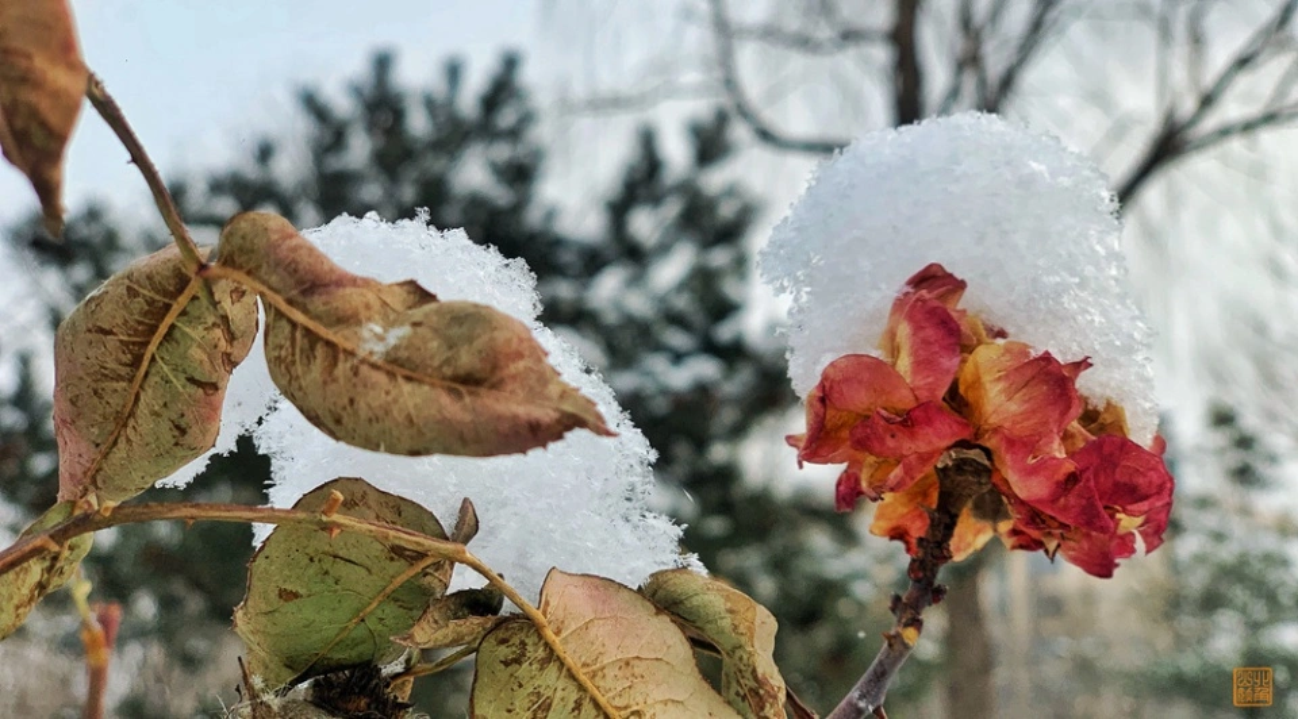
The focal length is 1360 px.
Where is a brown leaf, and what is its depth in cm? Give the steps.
Pixel: (396, 356)
Edges: (215, 269), (605, 434)
Size in pixels = √((605 - 215)² + (434 - 269)²) = 423 px
True size ≈ 4.8 cm
Distance from the camera = focal length · true size / size in pixels = 1360 · 4.8 / 423 = 15.4 cm
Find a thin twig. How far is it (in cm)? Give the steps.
Pixel: (145, 169)
Edges: (91, 73), (200, 265)
Size in pixels = √((200 - 91)² + (265 - 73)²) = 221 px
True size ≈ 2.4 cm
Distance from the camera = focal length · true size / size in pixels = 1360 · 2.4 / 221 = 14.8 cm
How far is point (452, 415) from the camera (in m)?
0.148
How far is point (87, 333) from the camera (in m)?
0.182
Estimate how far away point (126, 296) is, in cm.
18.0
